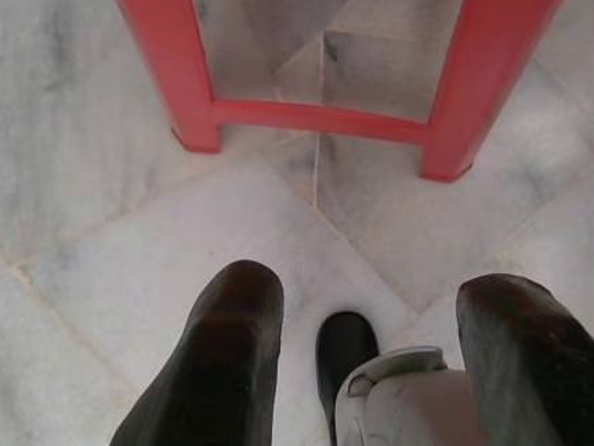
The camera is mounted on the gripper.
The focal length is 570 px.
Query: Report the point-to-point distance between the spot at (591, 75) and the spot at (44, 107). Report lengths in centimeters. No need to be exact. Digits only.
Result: 65
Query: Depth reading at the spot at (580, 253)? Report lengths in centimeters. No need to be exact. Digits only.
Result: 63
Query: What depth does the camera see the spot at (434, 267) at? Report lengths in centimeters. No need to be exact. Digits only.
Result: 64
